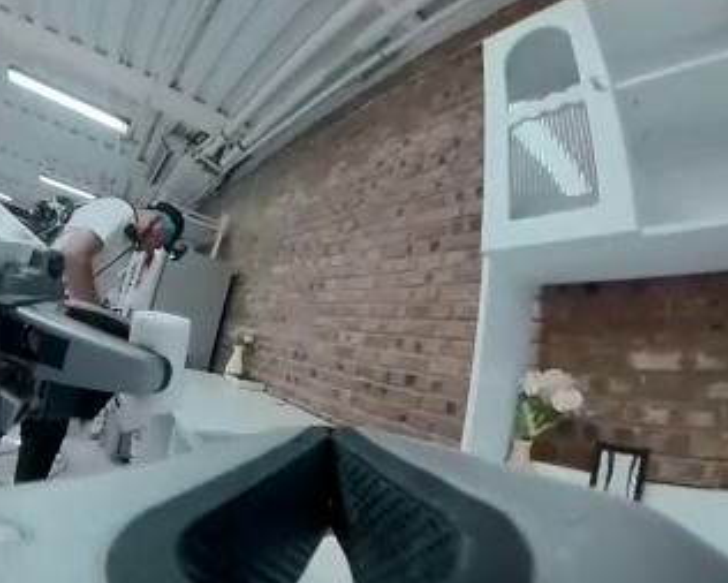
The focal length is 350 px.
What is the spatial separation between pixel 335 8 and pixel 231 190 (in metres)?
2.229

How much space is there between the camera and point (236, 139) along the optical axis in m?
2.718

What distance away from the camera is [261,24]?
1898 mm

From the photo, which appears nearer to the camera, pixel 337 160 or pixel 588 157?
pixel 588 157

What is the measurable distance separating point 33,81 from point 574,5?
3.746 metres

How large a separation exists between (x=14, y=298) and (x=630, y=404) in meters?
1.026

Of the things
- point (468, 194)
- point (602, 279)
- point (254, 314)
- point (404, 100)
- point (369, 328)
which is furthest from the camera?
point (254, 314)

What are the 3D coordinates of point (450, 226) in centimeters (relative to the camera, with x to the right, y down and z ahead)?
(31.8, -23.1, 123.9)

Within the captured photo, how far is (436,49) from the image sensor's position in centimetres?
156.0

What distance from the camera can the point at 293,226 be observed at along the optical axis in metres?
2.142

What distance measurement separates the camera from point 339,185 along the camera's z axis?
186.5 centimetres

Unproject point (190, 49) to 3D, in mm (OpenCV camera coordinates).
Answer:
(-1369, -1900, 2145)

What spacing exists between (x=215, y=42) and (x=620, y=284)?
2873mm

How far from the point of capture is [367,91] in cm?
195.0

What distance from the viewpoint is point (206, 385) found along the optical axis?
160.6 cm

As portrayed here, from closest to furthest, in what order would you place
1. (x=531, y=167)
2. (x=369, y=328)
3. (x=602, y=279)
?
(x=531, y=167) < (x=602, y=279) < (x=369, y=328)

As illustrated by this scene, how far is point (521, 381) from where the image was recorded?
2.567 ft

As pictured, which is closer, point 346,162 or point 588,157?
point 588,157

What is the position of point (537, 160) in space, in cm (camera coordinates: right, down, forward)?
(37.7, -27.1, 67.2)

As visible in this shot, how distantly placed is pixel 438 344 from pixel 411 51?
1568mm

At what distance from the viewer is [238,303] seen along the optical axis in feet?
8.059

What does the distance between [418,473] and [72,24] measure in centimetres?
364.7

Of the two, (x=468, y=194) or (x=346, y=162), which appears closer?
(x=468, y=194)
